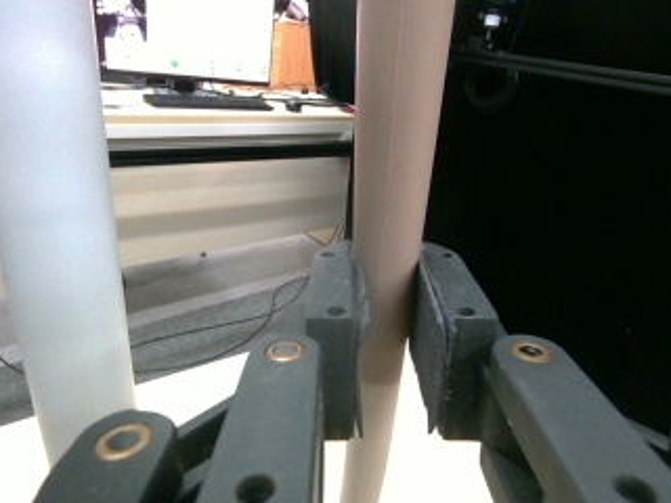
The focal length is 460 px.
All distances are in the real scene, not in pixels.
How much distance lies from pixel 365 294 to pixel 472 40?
5.158ft

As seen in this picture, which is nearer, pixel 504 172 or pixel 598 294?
pixel 598 294

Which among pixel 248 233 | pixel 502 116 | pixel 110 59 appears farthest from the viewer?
pixel 248 233

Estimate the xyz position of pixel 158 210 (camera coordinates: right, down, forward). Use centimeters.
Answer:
(-58.9, -13.6, 151.7)

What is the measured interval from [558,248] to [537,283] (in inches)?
5.19

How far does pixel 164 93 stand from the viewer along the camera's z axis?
5.227 feet

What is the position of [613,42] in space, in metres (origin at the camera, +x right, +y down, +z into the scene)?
(0.686, -0.515, 1.109)

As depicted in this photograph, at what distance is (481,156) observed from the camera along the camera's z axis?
4.765 ft

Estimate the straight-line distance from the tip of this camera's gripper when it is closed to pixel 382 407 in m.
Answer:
0.033

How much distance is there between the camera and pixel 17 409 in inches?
49.14

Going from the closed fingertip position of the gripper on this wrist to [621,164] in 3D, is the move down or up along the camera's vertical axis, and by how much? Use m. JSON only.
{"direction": "up", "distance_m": 0.223}

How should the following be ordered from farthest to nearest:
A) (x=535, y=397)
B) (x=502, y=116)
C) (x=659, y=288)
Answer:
(x=502, y=116), (x=659, y=288), (x=535, y=397)

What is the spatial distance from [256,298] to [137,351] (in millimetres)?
534

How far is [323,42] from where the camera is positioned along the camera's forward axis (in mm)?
2387

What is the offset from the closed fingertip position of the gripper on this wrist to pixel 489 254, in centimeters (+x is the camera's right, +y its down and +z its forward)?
(49.4, 0.3, 137.1)

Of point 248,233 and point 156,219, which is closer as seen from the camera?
point 156,219

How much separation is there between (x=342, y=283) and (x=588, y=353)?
1.400m

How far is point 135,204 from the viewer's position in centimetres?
146.2

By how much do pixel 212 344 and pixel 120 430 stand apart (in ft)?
5.398

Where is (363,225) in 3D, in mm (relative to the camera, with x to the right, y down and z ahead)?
(6, -5, 89)

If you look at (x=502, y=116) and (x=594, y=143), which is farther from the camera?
(x=502, y=116)

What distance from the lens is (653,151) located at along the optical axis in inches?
41.38

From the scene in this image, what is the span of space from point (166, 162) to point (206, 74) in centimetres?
85.0

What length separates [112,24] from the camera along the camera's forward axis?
1.473m

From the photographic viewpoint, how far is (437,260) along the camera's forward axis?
0.098 metres

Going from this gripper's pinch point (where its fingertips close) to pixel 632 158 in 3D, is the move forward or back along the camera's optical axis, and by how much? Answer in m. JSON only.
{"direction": "forward", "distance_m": 0.976}

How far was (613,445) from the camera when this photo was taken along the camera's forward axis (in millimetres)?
52
